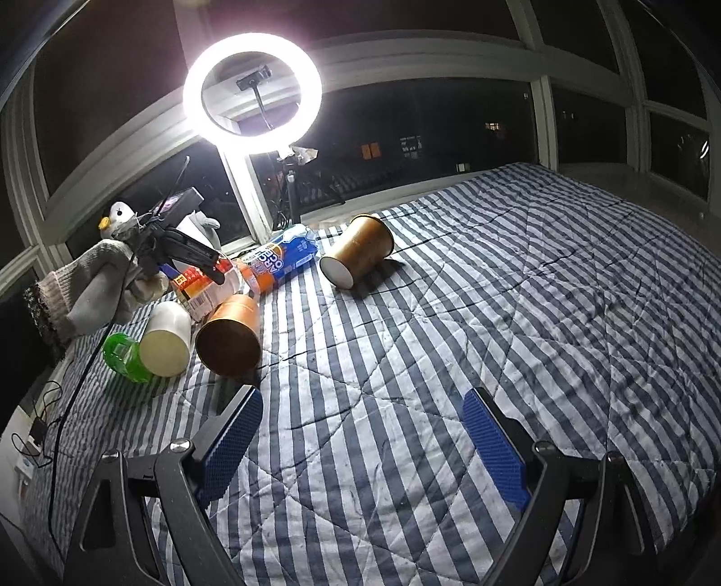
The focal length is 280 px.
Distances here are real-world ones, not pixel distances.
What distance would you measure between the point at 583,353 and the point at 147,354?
0.490 meters

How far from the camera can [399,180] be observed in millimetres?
684

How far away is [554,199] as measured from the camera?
0.390 meters

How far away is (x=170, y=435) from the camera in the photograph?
0.761 ft

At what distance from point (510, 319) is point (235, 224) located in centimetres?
67.3

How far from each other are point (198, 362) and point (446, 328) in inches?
12.29

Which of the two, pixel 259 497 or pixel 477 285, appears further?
pixel 477 285

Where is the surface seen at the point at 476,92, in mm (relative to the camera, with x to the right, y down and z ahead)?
(321, -616, 545)

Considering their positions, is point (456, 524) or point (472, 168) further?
point (472, 168)

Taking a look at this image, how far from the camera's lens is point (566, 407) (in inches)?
6.44

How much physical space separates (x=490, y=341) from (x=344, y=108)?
62.1cm

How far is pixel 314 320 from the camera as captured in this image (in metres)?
0.330

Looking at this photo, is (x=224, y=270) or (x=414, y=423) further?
(x=224, y=270)

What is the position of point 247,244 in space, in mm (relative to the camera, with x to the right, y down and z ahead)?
(-293, -172, 657)

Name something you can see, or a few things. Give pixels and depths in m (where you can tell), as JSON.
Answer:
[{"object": "green bottle", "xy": [121, 354]}, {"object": "ring light", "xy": [252, 88]}, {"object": "cup", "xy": [233, 319], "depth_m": 0.256}]

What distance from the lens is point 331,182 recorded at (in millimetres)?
656

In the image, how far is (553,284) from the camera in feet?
0.877

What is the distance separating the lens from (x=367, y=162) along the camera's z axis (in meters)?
0.641
